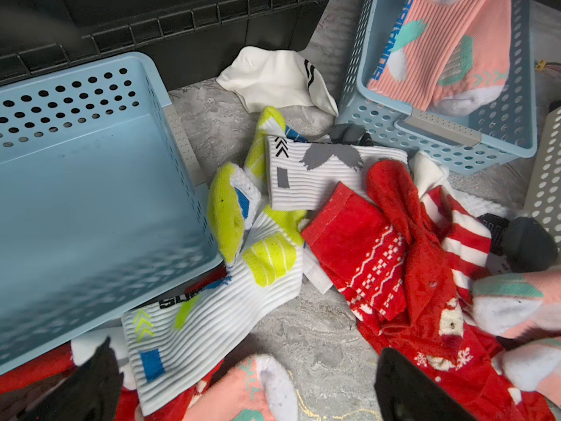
gripper centering move for the blue basket at pixel column 25, row 96: 20.3 cm to the left; 5.3 cm up
fingertip plane to the blue basket at pixel column 25, row 96: 21.0 cm
